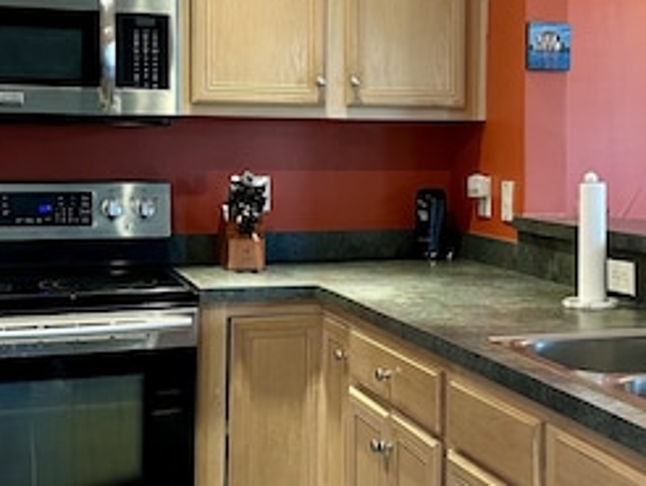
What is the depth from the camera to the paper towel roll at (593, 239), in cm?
264.5
